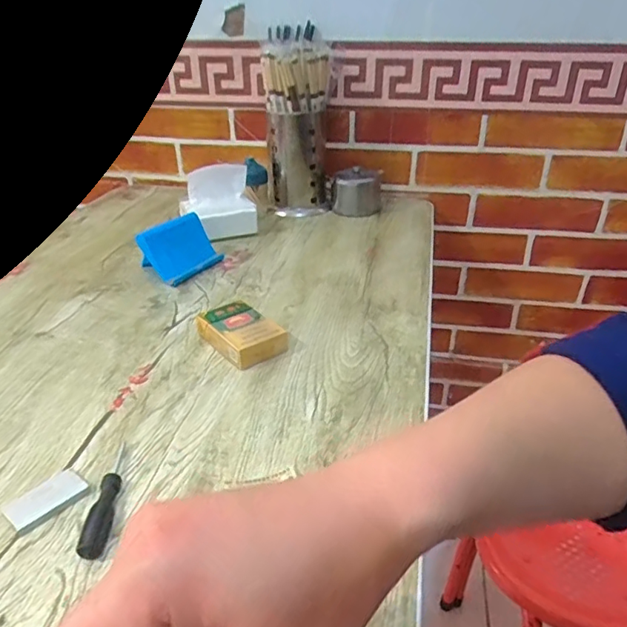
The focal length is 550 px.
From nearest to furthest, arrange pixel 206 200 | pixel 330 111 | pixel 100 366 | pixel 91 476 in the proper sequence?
1. pixel 91 476
2. pixel 100 366
3. pixel 206 200
4. pixel 330 111

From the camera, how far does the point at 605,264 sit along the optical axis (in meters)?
1.004

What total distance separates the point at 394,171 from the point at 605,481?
77.0 cm

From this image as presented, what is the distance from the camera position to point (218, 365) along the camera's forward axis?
1.719 feet

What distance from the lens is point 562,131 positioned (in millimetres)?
862

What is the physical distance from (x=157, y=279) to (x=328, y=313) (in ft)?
0.760

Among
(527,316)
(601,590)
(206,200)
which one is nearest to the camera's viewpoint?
(601,590)

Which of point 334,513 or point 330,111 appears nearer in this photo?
point 334,513

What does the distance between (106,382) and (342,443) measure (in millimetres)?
229

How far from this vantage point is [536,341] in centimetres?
112.0

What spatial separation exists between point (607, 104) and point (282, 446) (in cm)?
75.7

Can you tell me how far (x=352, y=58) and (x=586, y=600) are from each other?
2.656ft

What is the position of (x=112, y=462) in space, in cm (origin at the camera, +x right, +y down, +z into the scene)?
(-15.1, 11.2, 41.1)

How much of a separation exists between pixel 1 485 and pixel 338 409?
10.27 inches

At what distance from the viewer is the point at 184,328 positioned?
0.586 meters

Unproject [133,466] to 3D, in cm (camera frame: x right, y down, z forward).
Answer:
(-13.5, 11.5, 41.0)

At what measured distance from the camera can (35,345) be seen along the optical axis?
21.88 inches

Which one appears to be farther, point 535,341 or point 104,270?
point 535,341

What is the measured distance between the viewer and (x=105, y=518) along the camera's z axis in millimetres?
362

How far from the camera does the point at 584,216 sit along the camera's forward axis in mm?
947

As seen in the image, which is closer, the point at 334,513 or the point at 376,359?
the point at 334,513

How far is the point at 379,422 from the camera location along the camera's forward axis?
44.9 cm

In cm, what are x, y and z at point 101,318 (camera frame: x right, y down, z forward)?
(-23.4, 0.5, 60.4)
